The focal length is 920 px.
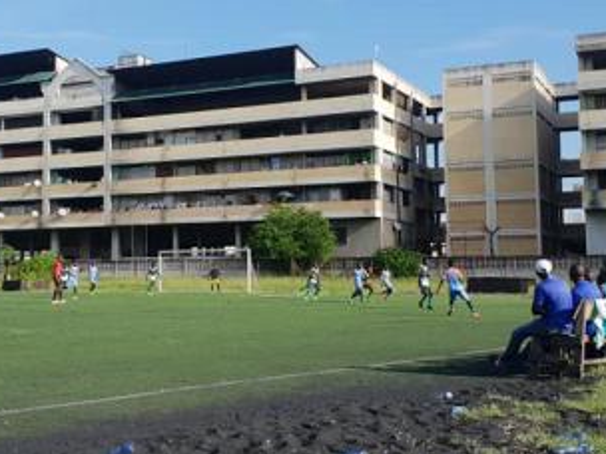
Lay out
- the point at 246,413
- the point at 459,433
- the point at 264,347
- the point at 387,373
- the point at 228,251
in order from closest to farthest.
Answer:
the point at 459,433
the point at 246,413
the point at 387,373
the point at 264,347
the point at 228,251

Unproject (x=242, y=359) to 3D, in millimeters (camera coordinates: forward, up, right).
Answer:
(14589, -2079, -966)

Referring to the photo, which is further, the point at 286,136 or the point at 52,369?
the point at 286,136

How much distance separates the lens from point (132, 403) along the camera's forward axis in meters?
9.99

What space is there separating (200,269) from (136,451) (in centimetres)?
5635

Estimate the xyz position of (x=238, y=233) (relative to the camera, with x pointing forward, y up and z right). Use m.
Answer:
(78.40, -0.59, -5.53)

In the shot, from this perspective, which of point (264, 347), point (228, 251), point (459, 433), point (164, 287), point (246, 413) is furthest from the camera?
point (228, 251)

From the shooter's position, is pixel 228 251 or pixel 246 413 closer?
pixel 246 413

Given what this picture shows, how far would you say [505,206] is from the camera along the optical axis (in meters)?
73.2

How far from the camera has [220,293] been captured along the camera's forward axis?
47.8 metres

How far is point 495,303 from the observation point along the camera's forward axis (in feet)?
118

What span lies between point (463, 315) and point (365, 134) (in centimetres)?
4725

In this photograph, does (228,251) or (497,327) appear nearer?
(497,327)

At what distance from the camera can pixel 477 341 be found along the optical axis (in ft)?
59.3

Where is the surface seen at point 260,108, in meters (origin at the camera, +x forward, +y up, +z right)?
(76.80, 9.89, -3.59)

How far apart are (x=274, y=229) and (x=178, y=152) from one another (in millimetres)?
15963

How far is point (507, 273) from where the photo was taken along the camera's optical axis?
177 ft

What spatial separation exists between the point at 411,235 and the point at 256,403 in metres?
71.9

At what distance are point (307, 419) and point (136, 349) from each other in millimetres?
8127

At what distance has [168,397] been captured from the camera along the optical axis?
34.3 ft

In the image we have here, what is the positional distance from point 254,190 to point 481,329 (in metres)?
56.6

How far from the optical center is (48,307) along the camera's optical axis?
32.1 m

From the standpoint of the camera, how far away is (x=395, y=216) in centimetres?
7758
